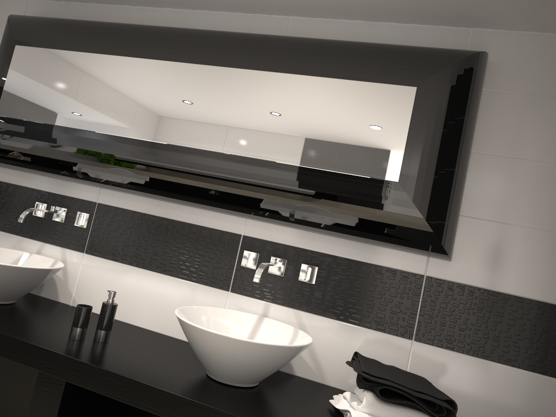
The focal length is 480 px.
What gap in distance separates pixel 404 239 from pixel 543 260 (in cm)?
57

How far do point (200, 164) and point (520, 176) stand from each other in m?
1.37

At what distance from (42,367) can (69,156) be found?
1.06 meters

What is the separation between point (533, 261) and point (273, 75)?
1.33 m

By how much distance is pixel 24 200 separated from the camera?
8.96 ft

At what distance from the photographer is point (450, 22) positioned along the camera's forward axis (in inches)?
84.8

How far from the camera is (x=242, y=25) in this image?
2501 millimetres

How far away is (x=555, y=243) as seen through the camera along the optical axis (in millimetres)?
1931

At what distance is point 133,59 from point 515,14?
1724mm

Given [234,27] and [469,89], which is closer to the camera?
[469,89]

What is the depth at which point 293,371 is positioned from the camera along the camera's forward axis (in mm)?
2151

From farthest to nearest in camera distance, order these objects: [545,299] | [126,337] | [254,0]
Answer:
[254,0] > [126,337] > [545,299]

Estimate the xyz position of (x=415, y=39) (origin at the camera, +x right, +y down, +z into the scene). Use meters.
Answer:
(0.63, -0.71, 2.23)

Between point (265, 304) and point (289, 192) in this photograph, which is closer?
point (289, 192)

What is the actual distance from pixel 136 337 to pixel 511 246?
1.67 m

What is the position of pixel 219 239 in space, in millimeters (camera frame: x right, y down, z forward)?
(-288, 230, 2352)

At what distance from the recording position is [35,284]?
89.3 inches

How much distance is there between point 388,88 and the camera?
77.1 inches

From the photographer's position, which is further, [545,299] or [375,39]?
[375,39]

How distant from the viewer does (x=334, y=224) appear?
202 cm

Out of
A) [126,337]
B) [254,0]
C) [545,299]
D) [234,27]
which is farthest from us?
[234,27]

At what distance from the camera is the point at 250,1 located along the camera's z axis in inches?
93.3

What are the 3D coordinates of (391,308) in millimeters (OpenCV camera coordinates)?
(488, 500, 2074)
